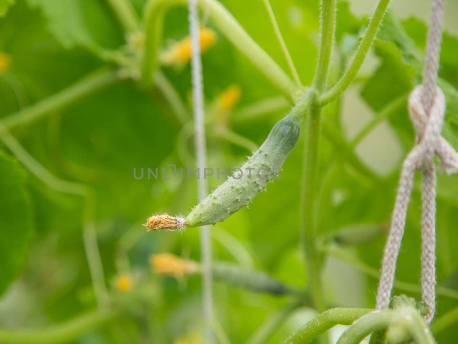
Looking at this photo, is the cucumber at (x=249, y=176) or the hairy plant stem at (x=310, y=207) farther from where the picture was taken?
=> hairy plant stem
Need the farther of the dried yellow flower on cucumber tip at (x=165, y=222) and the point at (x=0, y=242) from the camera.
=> point at (x=0, y=242)
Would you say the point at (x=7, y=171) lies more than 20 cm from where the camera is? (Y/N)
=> Y
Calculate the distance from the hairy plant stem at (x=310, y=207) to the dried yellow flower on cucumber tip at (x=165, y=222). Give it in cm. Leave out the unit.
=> 10.0
